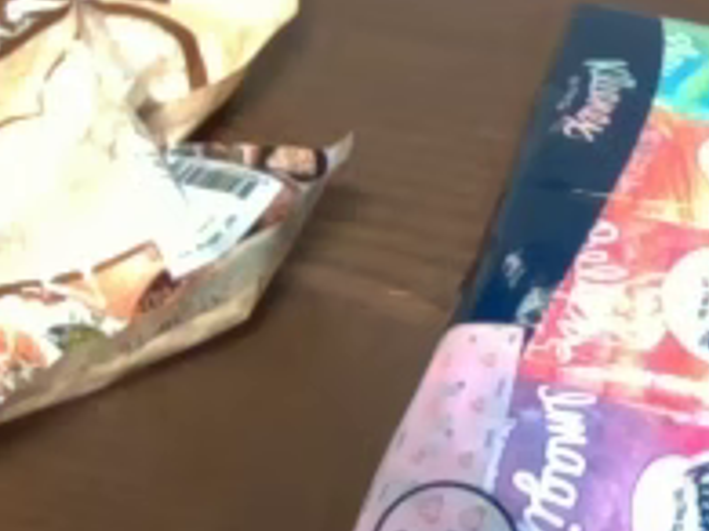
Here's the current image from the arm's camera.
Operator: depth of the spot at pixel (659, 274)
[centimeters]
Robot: 25.6 centimeters
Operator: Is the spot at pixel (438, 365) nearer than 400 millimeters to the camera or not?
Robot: yes
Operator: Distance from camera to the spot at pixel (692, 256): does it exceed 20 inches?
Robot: no
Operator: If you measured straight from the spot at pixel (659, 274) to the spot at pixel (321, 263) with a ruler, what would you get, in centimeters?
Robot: 11.9 centimeters
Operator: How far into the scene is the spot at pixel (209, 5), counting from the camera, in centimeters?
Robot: 40.3 centimeters
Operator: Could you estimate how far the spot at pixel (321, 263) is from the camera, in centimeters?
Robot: 34.7 centimeters
